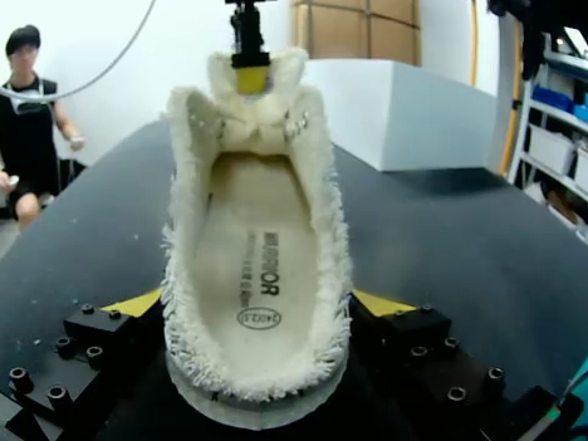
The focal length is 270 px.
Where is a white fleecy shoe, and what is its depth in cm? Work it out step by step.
Pixel: (256, 283)
Endpoints: (168, 239), (347, 239)
Span in pixels = 347 − 168 = 179 px
Physical span ≈ 7.6 cm
Depth = focal length × physical span / span in pixels = 270 × 7.6 / 179 = 11.5 cm
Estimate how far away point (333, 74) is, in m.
0.399
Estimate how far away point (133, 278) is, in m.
0.147
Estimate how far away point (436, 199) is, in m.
0.249
